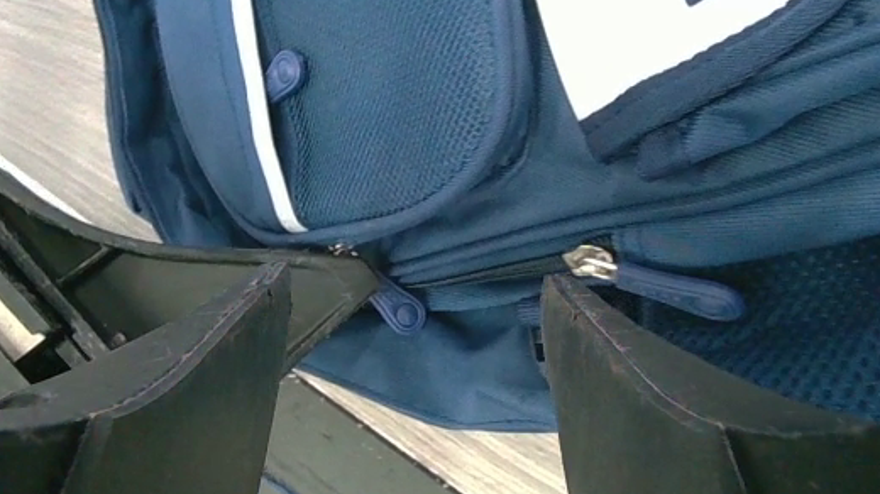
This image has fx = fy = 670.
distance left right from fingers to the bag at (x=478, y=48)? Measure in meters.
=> 0.016 m to the right
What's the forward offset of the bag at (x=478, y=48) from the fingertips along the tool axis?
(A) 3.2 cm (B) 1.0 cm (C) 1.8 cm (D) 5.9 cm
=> D
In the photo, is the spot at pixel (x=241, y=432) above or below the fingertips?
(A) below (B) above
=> A
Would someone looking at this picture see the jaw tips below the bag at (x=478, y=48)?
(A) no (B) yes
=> B
